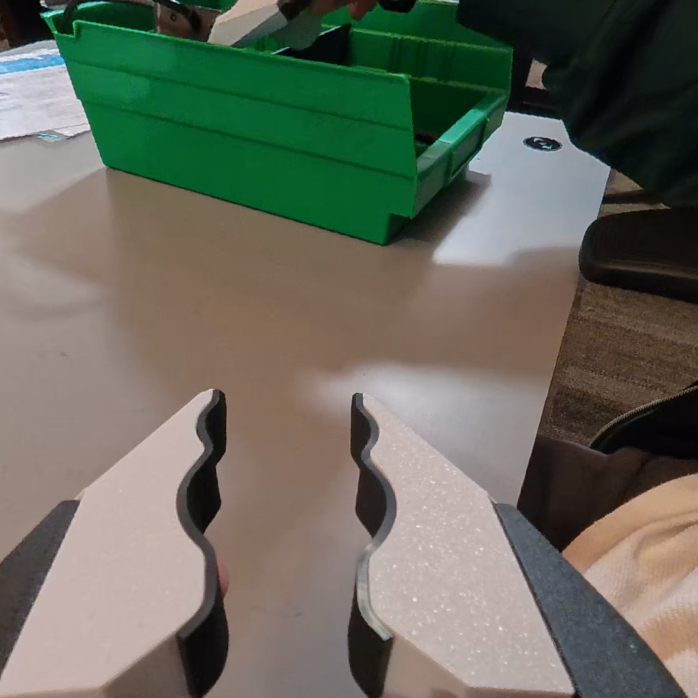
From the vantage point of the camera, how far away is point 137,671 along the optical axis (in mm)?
56

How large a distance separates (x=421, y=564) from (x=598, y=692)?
0.090ft

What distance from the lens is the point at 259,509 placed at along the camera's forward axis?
0.20 meters

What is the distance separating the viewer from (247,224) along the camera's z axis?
39.6 cm

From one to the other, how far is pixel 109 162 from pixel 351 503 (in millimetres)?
382

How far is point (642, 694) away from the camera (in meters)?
0.06

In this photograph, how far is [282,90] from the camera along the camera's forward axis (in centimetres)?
34.0

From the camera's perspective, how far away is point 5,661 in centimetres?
5.5

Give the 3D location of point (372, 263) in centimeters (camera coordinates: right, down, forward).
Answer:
(1.2, -5.1, 36.4)

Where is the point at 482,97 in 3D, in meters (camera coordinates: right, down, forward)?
(0.105, -0.198, 0.489)

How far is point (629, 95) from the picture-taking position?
0.35 metres

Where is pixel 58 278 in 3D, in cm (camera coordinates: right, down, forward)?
(-18.8, -4.2, 32.4)

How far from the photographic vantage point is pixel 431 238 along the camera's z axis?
1.303 ft

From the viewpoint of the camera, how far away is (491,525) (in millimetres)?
87
